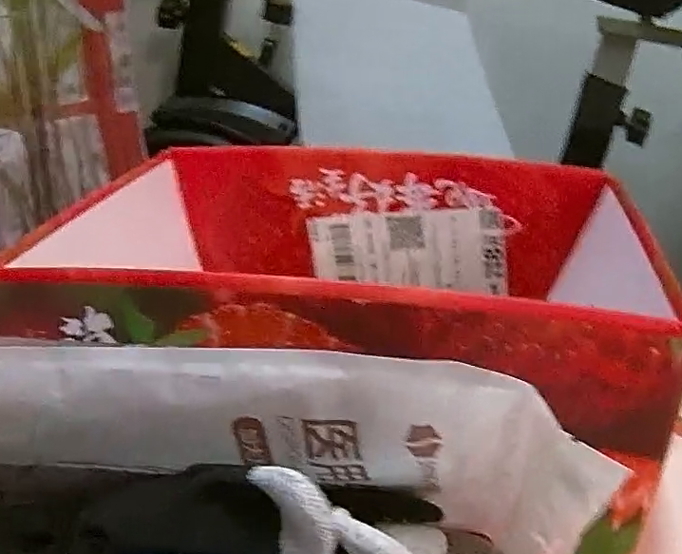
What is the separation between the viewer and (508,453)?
17.6 centimetres

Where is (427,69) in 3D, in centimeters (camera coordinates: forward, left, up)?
(109.9, -14.0, 33.5)

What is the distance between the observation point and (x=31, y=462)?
0.215 m

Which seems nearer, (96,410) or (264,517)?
(264,517)

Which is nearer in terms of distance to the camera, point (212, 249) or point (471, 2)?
point (212, 249)

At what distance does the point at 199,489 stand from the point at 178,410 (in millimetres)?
29

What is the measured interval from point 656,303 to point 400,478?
0.555ft

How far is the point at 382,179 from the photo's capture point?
0.477 m

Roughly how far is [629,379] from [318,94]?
82.4cm

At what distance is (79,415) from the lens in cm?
20.2

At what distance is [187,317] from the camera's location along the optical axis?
283 mm

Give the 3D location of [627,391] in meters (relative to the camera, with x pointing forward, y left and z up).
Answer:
(0.253, -0.109, -0.039)

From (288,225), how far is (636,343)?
0.990 ft

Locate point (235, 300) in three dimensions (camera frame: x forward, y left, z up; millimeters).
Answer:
(275, 41, -9)

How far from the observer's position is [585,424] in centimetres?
26.2

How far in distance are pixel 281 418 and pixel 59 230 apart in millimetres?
235

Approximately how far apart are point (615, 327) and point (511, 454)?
0.093 m

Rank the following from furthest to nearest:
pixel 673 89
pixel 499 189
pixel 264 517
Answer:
pixel 673 89
pixel 499 189
pixel 264 517

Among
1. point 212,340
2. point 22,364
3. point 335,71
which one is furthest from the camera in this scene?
point 335,71

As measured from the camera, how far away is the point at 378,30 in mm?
1077

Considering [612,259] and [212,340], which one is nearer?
[212,340]

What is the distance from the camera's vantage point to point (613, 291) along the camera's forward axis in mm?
358

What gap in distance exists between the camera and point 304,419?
0.184 metres
